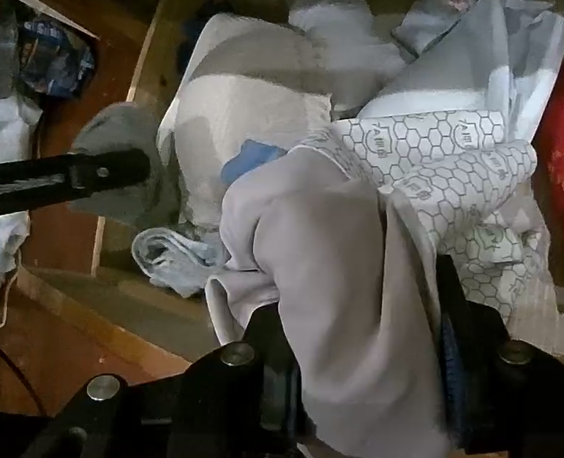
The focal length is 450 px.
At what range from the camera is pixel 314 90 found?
259 mm

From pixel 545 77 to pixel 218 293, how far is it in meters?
0.160

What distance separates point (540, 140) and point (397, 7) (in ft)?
0.478

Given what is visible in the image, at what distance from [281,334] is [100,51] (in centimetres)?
109.7

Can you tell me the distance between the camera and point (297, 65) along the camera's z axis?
26.2 centimetres

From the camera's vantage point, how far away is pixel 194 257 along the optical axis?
0.859 ft

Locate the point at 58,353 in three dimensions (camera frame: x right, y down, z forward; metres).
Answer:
(-0.526, 0.302, 0.934)

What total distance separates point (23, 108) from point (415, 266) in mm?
1145

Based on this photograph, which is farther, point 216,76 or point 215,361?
point 216,76

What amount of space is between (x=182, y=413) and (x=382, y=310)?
4.5 cm

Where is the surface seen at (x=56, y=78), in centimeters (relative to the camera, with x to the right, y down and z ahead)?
(-55.0, -32.3, 93.4)

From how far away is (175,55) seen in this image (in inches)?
13.44

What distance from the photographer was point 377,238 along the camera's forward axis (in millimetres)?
99

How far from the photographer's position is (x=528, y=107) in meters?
0.165

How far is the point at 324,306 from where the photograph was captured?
0.089m

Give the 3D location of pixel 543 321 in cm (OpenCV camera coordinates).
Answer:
(12.9, 5.2, 20.0)

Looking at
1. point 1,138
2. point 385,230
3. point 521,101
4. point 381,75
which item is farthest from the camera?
point 1,138

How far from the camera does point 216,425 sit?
0.230ft

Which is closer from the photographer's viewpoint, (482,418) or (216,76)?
(482,418)

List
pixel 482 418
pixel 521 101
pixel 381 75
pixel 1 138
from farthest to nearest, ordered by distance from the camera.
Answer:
pixel 1 138 → pixel 381 75 → pixel 521 101 → pixel 482 418

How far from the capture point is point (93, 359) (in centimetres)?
86.3

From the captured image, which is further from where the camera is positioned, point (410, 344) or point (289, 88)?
point (289, 88)

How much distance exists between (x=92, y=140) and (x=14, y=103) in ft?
3.070
